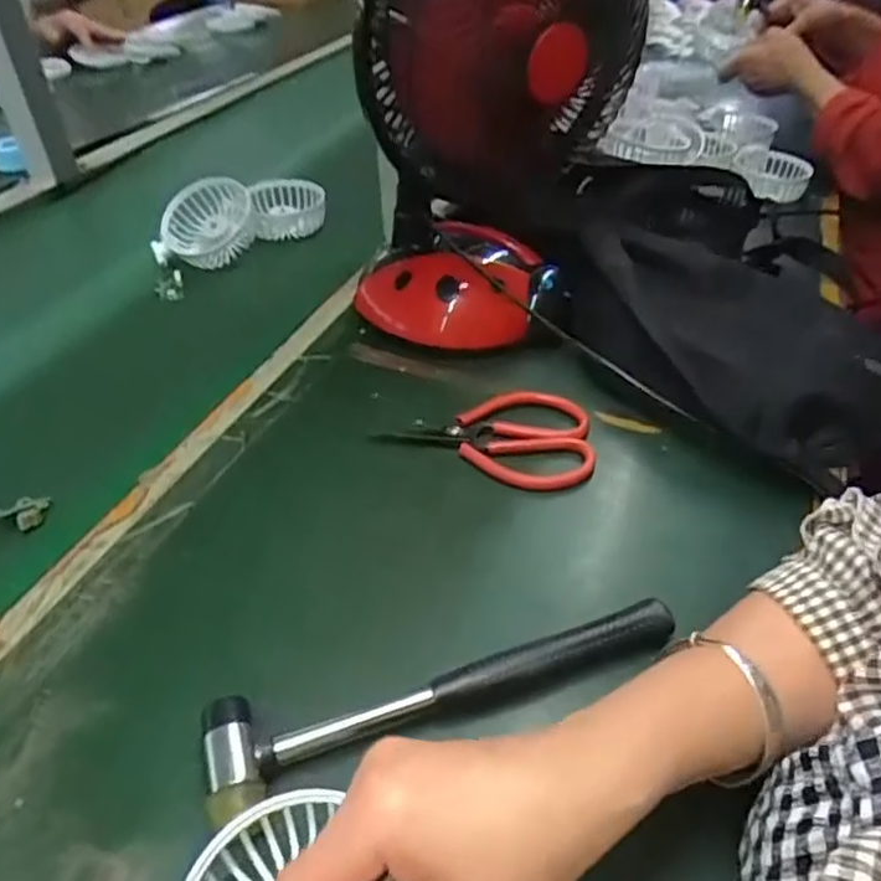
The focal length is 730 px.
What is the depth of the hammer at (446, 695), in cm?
37.2
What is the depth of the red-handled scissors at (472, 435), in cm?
50.8
